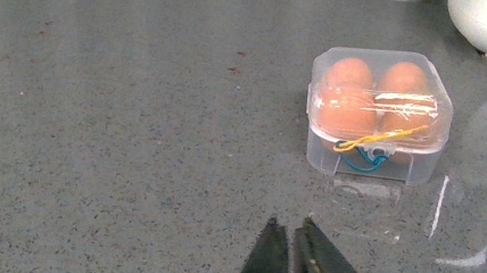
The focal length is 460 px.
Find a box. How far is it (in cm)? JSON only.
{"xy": [379, 106], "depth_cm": 31.9}
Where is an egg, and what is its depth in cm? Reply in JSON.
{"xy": [349, 72], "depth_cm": 35.0}
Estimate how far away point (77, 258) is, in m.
0.26
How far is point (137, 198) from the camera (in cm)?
30.5
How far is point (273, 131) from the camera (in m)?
0.38
